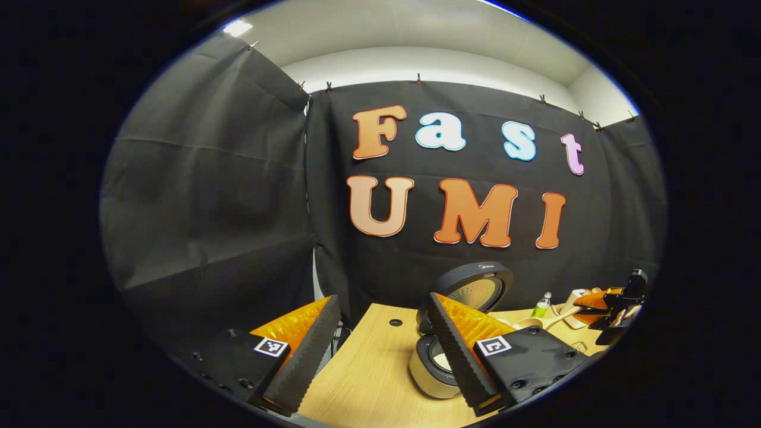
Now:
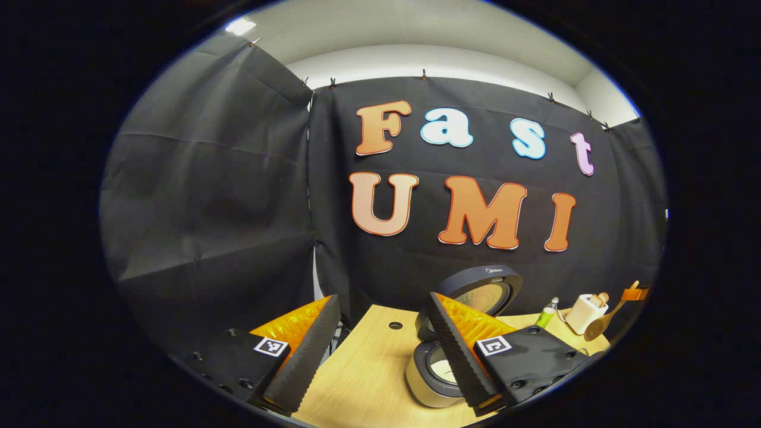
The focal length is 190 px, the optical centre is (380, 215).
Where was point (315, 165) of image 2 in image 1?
[312, 169]
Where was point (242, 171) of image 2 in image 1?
[244, 176]
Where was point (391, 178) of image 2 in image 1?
[387, 181]
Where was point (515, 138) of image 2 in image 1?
[506, 140]
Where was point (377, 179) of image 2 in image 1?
[374, 183]
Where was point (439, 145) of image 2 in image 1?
[433, 149]
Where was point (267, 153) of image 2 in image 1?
[266, 157]
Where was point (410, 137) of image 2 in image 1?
[405, 141]
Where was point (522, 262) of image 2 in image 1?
[514, 259]
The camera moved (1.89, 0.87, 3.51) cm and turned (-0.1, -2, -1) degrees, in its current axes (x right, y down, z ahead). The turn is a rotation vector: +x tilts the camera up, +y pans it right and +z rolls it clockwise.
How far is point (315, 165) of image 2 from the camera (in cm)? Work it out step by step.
In image 1: (312, 169)
Lens distortion: too large to triangulate
Depth by eye ≈ 95.1 cm
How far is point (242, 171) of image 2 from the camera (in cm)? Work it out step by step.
In image 1: (244, 176)
Lens distortion: too large to triangulate
Depth by eye ≈ 54.3 cm
